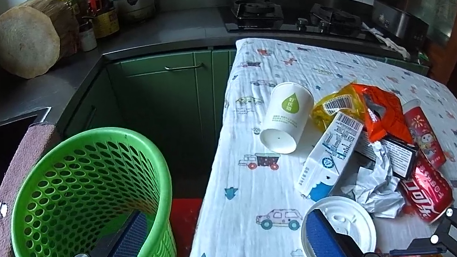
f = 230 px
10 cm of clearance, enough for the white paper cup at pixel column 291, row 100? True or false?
True.
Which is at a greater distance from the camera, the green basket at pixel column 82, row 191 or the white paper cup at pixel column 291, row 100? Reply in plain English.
Looking at the green basket at pixel column 82, row 191 and the white paper cup at pixel column 291, row 100, the one further back is the green basket.
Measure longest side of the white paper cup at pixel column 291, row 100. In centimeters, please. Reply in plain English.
Taking its longest dimension, the white paper cup at pixel column 291, row 100 measures about 10.4 cm.
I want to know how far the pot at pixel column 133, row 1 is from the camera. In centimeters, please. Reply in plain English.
Relative to the camera, the pot at pixel column 133, row 1 sits at a depth of 74.5 cm.
